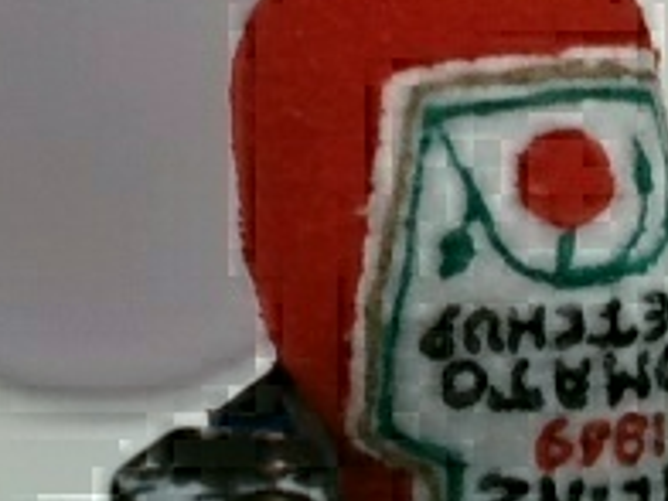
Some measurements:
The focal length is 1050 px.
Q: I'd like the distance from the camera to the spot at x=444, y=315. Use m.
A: about 0.145 m
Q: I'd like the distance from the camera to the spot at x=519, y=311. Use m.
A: about 0.145 m
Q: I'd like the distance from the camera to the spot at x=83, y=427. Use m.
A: about 0.483 m
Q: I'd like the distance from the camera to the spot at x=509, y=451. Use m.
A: about 0.148 m
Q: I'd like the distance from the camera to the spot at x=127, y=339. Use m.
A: about 0.470 m
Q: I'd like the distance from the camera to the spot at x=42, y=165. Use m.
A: about 0.457 m
